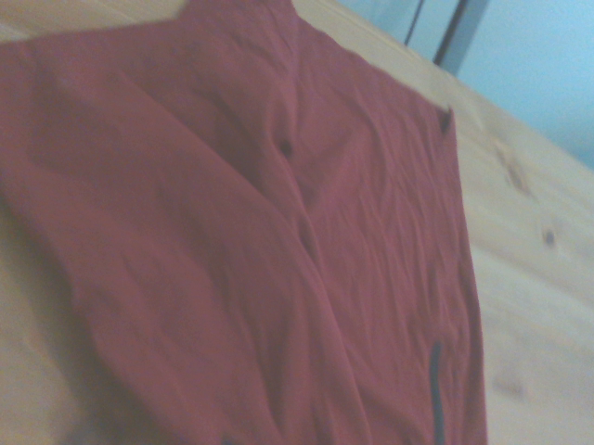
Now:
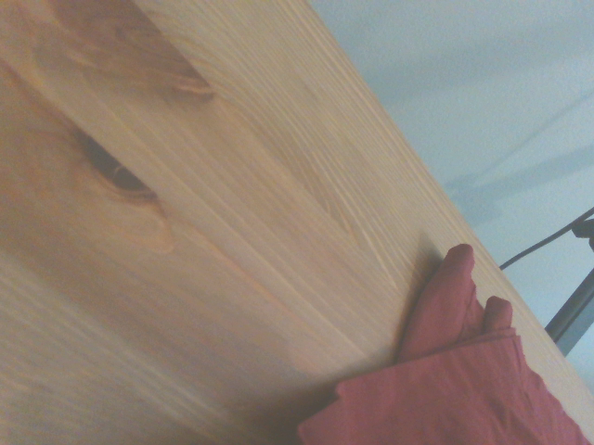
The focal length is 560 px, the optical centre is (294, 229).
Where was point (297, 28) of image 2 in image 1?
out of view
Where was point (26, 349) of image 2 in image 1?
out of view
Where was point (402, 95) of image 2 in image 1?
out of view
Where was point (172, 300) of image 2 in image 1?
out of view
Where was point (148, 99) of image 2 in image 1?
out of view
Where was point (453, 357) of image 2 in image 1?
[216, 29]
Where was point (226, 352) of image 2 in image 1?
[37, 25]
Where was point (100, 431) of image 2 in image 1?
out of view
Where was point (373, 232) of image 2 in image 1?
out of view
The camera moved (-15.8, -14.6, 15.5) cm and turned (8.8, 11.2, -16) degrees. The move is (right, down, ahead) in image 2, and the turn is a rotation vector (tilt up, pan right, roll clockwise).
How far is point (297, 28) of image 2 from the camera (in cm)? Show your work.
Match in image 1: out of view, so can't triangulate
Depth ~ 23.5 cm
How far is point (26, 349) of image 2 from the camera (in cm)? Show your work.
Match in image 1: out of view, so can't triangulate
Depth ~ 11.2 cm
